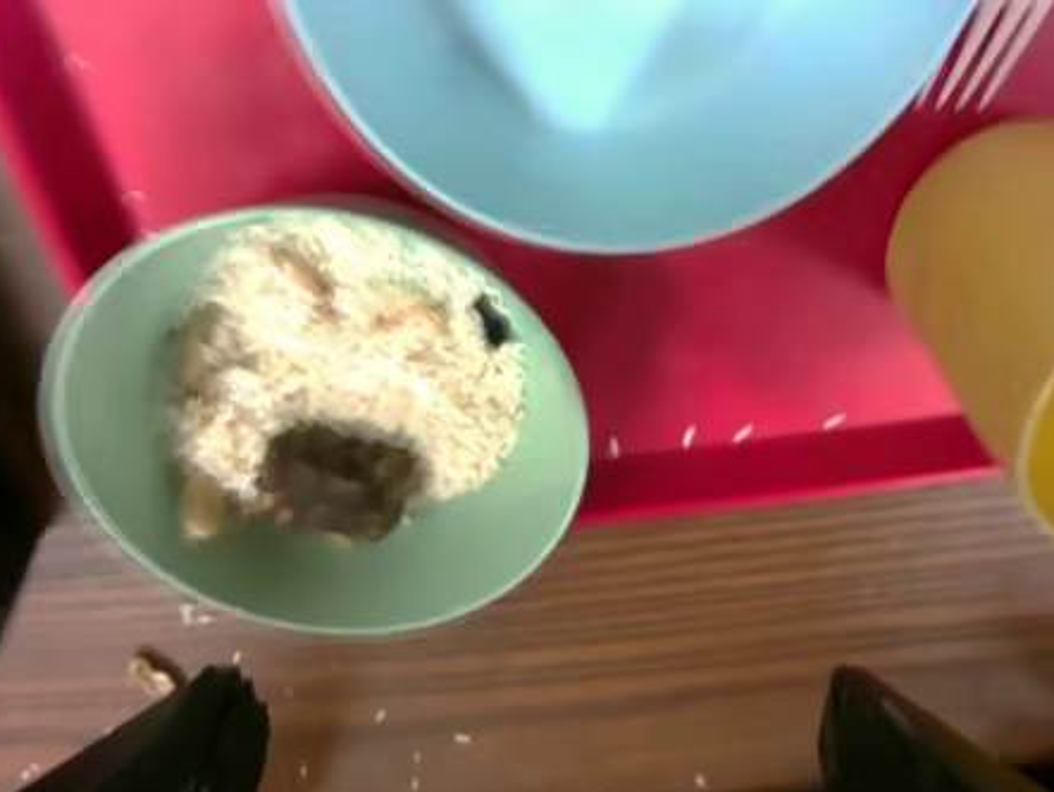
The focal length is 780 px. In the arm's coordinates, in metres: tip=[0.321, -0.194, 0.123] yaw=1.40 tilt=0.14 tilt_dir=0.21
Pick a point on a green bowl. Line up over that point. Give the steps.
Green bowl: pixel (492, 537)
Spot straight below the gripper: (517, 317)
Error right in the picture: about -0.008 m
Error up in the picture: about -0.056 m
Picture right, in the arm's axes = (cos(yaw), sin(yaw)) = (cos(1.40), sin(1.40)) = (0.170, 0.985)
Picture up, in the arm's axes = (-sin(yaw), cos(yaw)) = (-0.985, 0.170)
Move = error right * picture right + error up * picture up = -0.008 * (0.170, 0.985) + (-0.056) * (-0.985, 0.170) = (0.054, -0.017) m
New position = tip + move = (0.321, -0.194) + (0.054, -0.017) = (0.375, -0.211) m
Length of the move = sqrt(0.054^2 + (-0.017)^2) = 0.057 m
Lined up to begin with (within 0.02 m)? 0.057 >= 0.02, so no
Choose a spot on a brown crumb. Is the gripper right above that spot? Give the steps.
Brown crumb: pixel (149, 673)
Spot straight below the gripper: (517, 317)
Error right in the picture: about -0.137 m
Error up in the picture: about -0.152 m
Picture right, in the arm's axes = (cos(yaw), sin(yaw)) = (cos(1.40), sin(1.40)) = (0.170, 0.985)
Picture up, in the arm's axes = (-sin(yaw), cos(yaw)) = (-0.985, 0.170)
Move = error right * picture right + error up * picture up = -0.137 * (0.170, 0.985) + (-0.152) * (-0.985, 0.170) = (0.126, -0.161) m
New position = tip + move = (0.321, -0.194) + (0.126, -0.161) = (0.447, -0.355) m
Length of the move = sqrt(0.126^2 + (-0.161)^2) = 0.204 m
Lined up (within 0.02 m)? 0.204 >= 0.02, so no
